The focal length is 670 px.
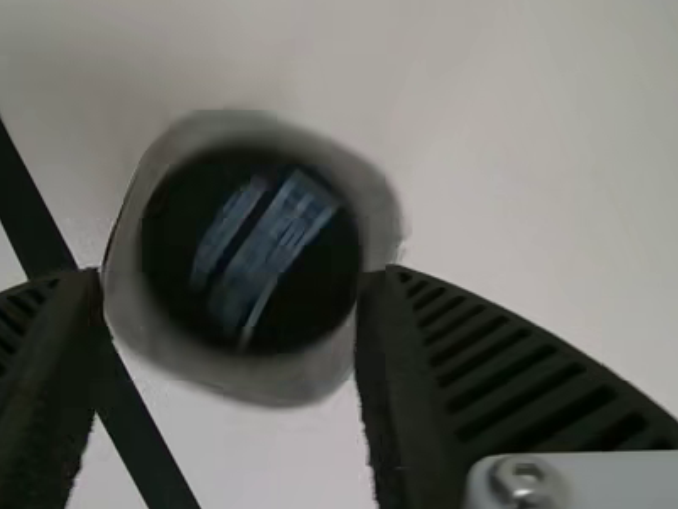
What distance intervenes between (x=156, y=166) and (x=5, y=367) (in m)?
0.190

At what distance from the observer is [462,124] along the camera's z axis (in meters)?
0.290

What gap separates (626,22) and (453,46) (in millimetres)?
80

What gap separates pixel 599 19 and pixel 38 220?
0.845ft

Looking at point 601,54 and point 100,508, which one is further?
point 601,54

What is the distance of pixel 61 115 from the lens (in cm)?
26.3

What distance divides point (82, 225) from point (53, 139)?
1.48 inches

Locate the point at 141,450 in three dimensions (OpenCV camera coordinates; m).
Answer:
(-0.081, 0.080, 0.265)

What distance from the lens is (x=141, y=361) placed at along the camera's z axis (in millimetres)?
266

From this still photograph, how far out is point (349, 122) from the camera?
282 millimetres

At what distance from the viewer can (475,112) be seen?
292 millimetres

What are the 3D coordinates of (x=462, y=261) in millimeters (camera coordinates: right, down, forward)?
(52, 3, 289)

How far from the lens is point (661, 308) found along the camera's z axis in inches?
11.93

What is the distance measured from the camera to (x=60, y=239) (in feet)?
0.859

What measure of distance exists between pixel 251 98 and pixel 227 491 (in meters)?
0.163

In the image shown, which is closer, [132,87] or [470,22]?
[132,87]

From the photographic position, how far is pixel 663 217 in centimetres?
30.5

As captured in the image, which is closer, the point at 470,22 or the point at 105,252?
the point at 105,252

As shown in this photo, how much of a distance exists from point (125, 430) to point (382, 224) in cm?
13.6

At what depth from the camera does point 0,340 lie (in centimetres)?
9.2

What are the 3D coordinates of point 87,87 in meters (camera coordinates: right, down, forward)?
(-0.104, -0.069, 0.265)
